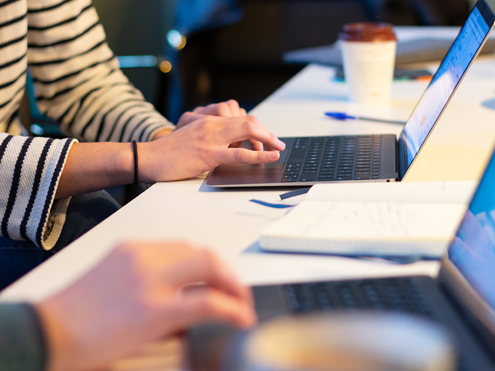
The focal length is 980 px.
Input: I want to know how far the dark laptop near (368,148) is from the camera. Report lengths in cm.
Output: 112.2 centimetres
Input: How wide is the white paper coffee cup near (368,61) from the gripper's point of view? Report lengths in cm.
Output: 7.3 centimetres
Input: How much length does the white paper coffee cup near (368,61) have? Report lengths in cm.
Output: 11.3 centimetres
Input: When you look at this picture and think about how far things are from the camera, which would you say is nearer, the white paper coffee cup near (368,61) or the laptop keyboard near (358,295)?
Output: the laptop keyboard
